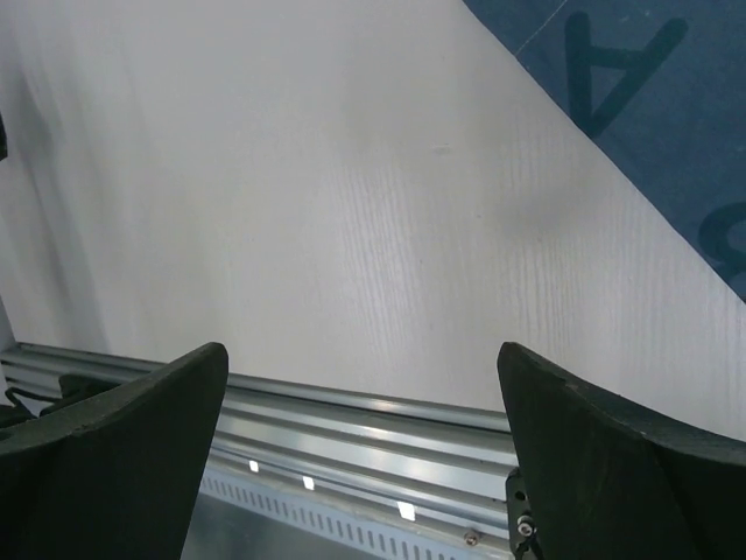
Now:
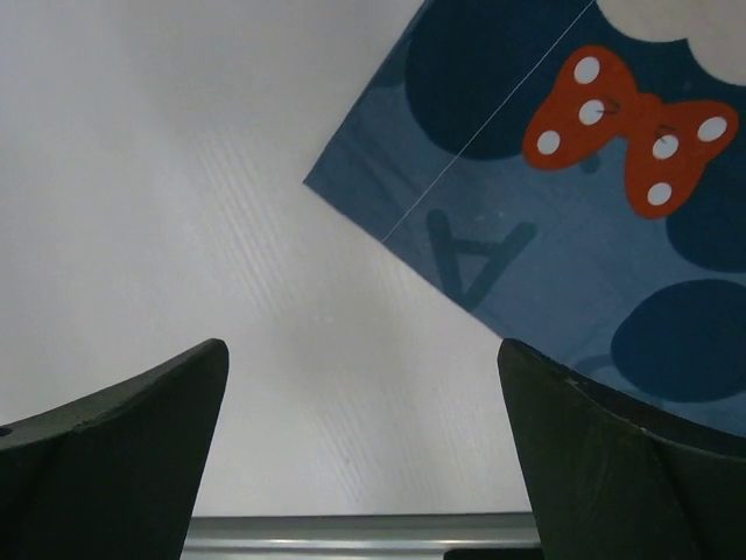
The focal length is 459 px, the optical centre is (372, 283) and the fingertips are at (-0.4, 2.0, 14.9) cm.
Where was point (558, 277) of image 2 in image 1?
[705, 90]
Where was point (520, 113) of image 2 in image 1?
out of view
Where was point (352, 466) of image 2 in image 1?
[434, 334]
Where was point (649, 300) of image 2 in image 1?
out of view
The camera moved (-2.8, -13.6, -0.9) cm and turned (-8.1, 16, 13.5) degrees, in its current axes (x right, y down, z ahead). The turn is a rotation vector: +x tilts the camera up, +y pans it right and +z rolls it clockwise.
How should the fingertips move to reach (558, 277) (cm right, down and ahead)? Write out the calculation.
Match in image 1: (705, 90)
Lens distortion: small
Without the rotation = (705, 90) rotated by (8.1, -16, -13.5) degrees = (502, -15)
Shift in y = -15 - 277 = -292 px
Pixels from centre = -15 - 283 = -298 px
Depth = (focal length · move down - pixels from centre · move ahead) / shift = (459 · (-13.6) - (-298) · (-0.9)) / (-292) = (-6242.4 - 268.2) / (-292) = -6510.6 / (-292) = 22.3 cm
Right of the camera = (x - centre x) · depth / focal length = (558 - 372) · 22.3 / 459 = 9.0 cm
Down from the camera = (y - centre y) · depth / focal length = (277 - 283) · 22.3 / 459 = -0.3 cm
Offset = (right, down, depth) - fingertips = (9.0, -0.3, 22.3) - (-0.4, 2.0, 14.9) = (9.4, -2.3, 7.4) cm
Is that point where the fingertips would close? no
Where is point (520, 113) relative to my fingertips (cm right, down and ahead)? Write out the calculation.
Match in image 1: out of view, so can't triangulate
Depth by eye ≈ 19.1 cm
Right of the camera = (x - centre x) · depth / focal length = (520 - 372) · 19.1 / 459 = 6.2 cm
Down from the camera = (y - centre y) · depth / focal length = (113 - 283) · 19.1 / 459 = -7.1 cm
Offset = (right, down, depth) - fingertips = (6.2, -7.1, 19.1) - (-0.4, 2.0, 14.9) = (6.6, -9.1, 4.2) cm
Is that point where the fingertips would close? no
